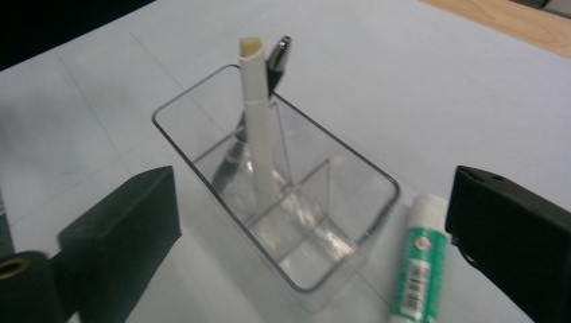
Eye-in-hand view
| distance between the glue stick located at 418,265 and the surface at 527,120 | 7.1 inches |
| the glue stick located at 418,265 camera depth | 7.0 inches |
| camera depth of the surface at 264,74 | 5.5 inches |
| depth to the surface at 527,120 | 10.0 inches |
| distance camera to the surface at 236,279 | 8.3 inches |
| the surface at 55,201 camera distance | 10.5 inches |
